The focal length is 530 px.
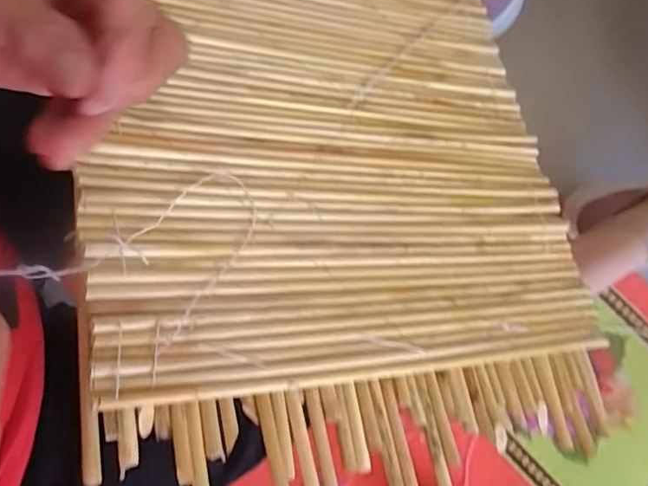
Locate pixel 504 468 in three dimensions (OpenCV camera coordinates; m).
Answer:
(0.199, 0.257, 0.697)

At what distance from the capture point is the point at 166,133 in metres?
0.372

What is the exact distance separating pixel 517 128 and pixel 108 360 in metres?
0.471

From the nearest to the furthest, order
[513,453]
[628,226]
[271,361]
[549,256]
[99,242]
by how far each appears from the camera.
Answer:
[99,242]
[271,361]
[549,256]
[628,226]
[513,453]

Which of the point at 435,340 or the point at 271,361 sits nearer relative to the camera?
the point at 271,361

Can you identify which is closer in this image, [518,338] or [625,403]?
[518,338]

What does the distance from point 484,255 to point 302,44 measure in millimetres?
246

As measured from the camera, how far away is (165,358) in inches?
12.54

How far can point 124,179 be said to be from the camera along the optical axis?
1.122 feet

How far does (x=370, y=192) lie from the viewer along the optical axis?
458 mm

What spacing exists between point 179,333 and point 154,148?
13.1 cm

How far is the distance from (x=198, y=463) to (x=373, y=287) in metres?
0.181

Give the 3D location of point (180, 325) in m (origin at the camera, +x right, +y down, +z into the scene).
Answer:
(-0.092, 0.051, 0.332)

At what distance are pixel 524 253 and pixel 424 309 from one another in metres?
0.139

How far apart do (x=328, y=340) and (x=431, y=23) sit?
1.227 feet

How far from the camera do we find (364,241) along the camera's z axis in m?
0.436

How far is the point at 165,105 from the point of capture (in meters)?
0.379

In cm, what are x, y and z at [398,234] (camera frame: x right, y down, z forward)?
(5.6, -0.9, 45.7)

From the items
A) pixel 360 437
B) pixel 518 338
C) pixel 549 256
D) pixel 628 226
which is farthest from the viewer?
pixel 628 226

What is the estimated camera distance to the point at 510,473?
69.7cm

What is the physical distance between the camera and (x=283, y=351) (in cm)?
36.4

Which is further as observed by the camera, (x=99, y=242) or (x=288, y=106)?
(x=288, y=106)

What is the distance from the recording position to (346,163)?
0.455 metres
